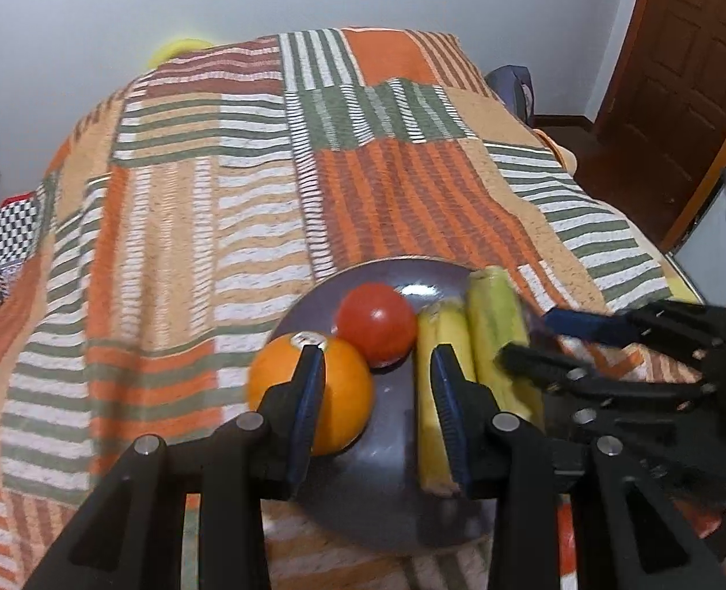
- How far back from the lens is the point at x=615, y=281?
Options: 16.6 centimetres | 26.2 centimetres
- 26.2 centimetres
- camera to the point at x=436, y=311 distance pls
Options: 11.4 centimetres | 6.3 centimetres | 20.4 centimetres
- 20.4 centimetres
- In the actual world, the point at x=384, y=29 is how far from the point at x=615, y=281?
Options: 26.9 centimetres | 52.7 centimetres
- 52.7 centimetres
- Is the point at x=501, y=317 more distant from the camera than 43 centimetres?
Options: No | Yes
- No
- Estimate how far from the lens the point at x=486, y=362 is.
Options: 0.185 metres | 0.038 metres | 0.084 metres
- 0.185 metres
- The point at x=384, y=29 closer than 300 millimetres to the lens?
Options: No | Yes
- No
